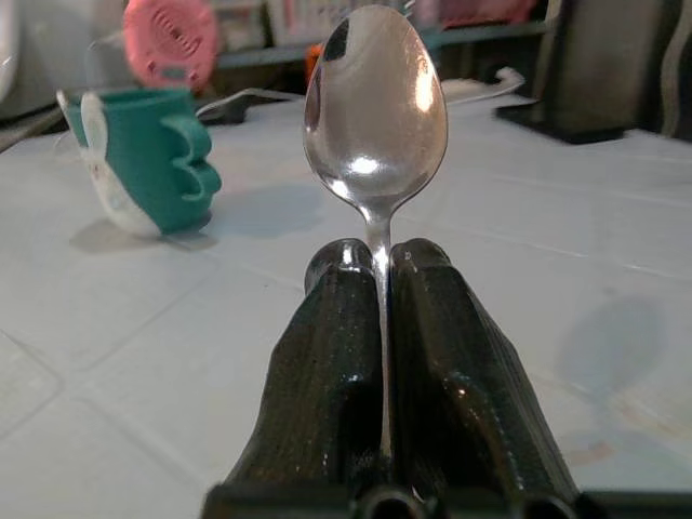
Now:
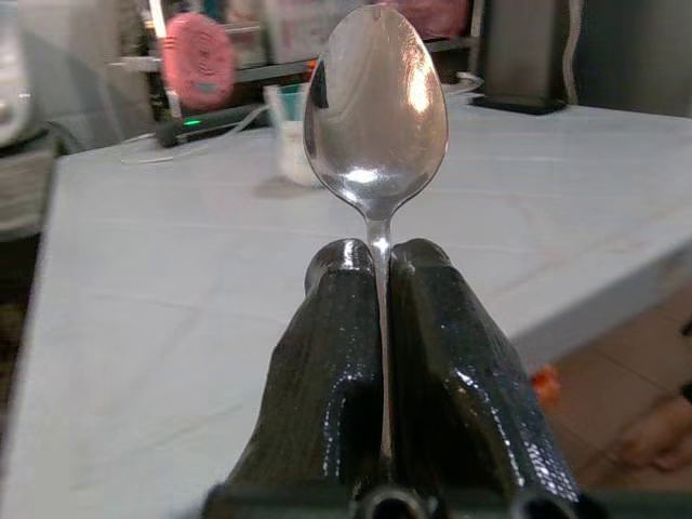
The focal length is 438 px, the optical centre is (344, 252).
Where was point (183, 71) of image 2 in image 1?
[143, 52]
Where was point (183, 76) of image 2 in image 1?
[142, 58]
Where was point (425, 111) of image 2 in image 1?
moved
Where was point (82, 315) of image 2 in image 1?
out of view
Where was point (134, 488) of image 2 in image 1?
out of view
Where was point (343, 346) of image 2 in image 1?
on the gripper
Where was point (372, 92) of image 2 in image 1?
moved
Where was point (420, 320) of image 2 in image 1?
on the gripper
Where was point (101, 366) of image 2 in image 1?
out of view
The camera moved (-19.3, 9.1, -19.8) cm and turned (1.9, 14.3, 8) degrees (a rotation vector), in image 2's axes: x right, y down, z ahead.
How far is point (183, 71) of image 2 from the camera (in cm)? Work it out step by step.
Same point in image 1: (143, 52)
Lens distortion: small
Without the rotation = (143, 52) rotated by (-1.9, -14.3, -8) degrees = (-37, 79)
Parallax in x = -37 - 183 = -220 px
Pixels from centre = -37 - 344 = -381 px
Depth = (focal length * move right - pixels from centre * move ahead) / parallax = (438 * (-19.3) - (-381) * (-19.8)) / (-220) = (-8453.4 - 7543.8) / (-220) = -15997.2 / (-220) = 72.7 cm
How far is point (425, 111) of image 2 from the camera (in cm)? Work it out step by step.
Same point in image 1: it moved, so can't triangulate
Depth by eye: about 11.3 cm
